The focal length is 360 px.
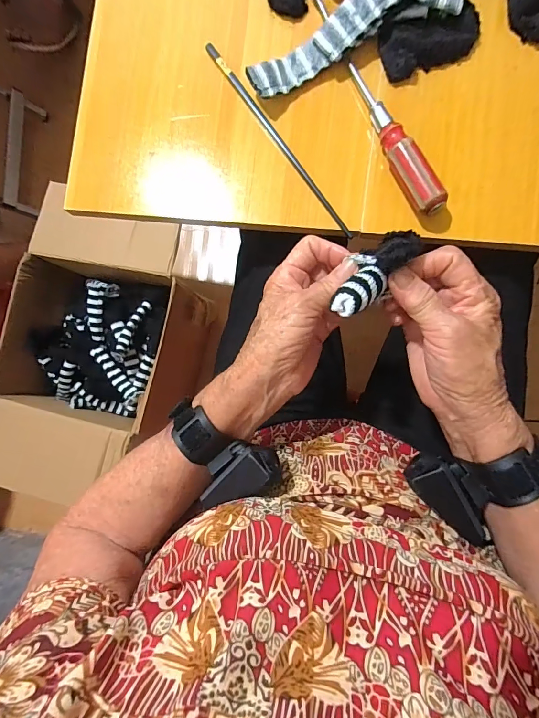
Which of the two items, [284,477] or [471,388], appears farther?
[284,477]

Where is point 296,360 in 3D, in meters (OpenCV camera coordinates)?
(0.020, 0.001, 0.269)

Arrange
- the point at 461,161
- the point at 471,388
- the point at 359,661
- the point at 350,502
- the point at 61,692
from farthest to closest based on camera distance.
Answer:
the point at 461,161, the point at 350,502, the point at 471,388, the point at 359,661, the point at 61,692

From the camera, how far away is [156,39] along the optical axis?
0.37 meters

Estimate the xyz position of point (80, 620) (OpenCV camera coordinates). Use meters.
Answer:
(-0.110, 0.152, 0.210)

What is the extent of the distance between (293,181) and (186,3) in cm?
22.0

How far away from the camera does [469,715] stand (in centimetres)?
16.4

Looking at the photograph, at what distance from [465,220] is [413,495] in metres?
0.24

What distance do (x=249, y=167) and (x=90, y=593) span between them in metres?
0.36

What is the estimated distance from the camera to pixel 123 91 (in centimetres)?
36.7

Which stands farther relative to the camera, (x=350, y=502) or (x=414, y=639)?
(x=350, y=502)

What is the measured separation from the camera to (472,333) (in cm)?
24.2

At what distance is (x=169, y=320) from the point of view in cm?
62.1

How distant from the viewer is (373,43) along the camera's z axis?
0.33 metres

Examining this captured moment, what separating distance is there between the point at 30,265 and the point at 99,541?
58.0 cm

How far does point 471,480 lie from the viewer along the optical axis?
10.76 inches

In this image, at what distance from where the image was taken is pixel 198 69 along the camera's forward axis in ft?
1.17

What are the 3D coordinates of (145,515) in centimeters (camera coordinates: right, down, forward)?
(-9.9, 12.6, 29.2)

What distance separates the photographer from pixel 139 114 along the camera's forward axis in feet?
1.19

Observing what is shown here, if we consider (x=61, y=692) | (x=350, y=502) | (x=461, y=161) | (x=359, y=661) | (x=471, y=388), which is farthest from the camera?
(x=461, y=161)

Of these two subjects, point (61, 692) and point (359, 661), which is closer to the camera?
point (61, 692)

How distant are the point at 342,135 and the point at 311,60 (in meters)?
0.07

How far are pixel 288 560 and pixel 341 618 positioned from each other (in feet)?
0.14
